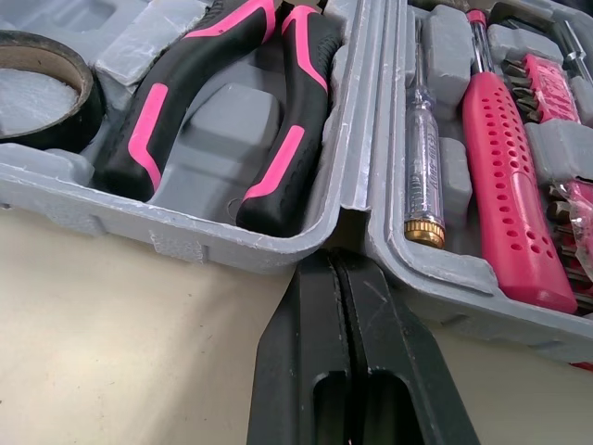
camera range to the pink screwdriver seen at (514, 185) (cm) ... 10.7
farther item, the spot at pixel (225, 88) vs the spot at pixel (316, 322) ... spot at pixel (225, 88)
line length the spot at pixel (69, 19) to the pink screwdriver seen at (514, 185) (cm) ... 15.6
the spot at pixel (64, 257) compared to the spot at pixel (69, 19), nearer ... spot at pixel (64, 257)
